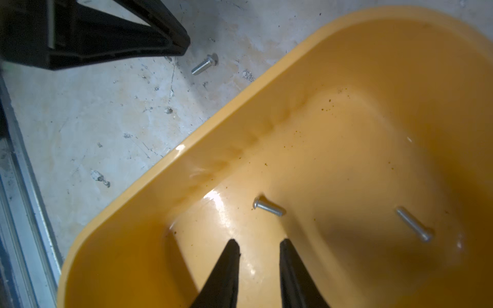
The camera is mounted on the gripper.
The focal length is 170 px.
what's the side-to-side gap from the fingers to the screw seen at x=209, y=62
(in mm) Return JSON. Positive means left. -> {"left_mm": 37}
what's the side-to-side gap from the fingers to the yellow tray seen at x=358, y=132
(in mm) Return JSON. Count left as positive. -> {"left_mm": -81}
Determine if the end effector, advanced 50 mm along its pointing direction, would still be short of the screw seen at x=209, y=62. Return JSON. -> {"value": true}
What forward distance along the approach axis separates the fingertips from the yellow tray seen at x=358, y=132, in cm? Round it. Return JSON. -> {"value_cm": 6}
